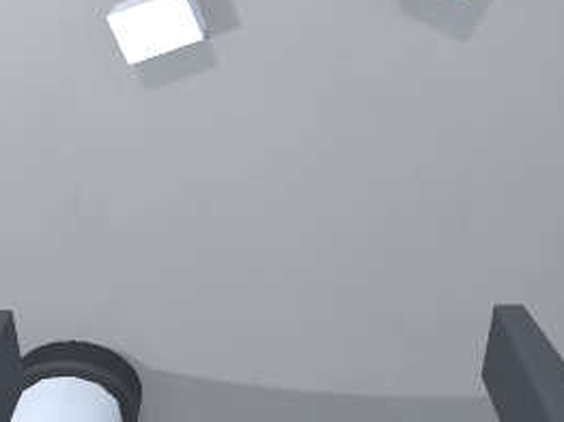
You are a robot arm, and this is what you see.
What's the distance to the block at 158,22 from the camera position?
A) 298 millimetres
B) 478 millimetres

A

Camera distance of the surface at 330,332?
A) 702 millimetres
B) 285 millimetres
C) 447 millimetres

C

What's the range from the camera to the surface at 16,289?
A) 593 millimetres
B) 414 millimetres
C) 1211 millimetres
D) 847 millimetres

B

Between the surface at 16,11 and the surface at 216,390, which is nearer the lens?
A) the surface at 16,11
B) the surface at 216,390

A

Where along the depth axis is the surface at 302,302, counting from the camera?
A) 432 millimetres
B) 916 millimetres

A

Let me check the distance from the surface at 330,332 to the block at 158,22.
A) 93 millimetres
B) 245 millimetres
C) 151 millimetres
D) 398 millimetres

B

